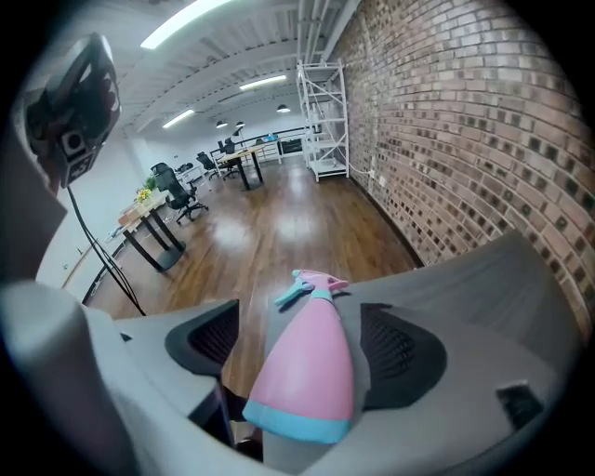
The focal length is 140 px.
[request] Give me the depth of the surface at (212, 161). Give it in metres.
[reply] 4.370 metres
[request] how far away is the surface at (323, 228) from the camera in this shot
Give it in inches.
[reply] 58.6 inches
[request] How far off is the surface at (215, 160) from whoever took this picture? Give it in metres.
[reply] 4.160 metres
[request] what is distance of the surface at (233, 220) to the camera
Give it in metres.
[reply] 1.948 metres
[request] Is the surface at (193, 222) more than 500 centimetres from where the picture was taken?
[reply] No
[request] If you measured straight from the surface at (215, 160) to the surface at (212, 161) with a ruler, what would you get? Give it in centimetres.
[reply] 35.4 centimetres
